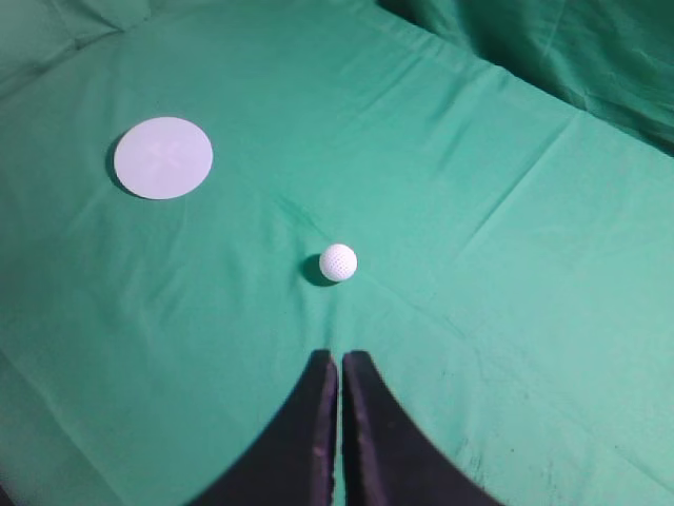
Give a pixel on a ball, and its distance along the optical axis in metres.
x=338, y=263, 0.543 m
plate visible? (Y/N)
Y.
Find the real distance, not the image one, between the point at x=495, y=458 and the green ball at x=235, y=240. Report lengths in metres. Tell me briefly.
I can't answer that: there isn't a green ball in the photo.
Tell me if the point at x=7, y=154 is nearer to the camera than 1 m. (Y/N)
Y.
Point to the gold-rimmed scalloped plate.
This photo doesn't show any gold-rimmed scalloped plate.
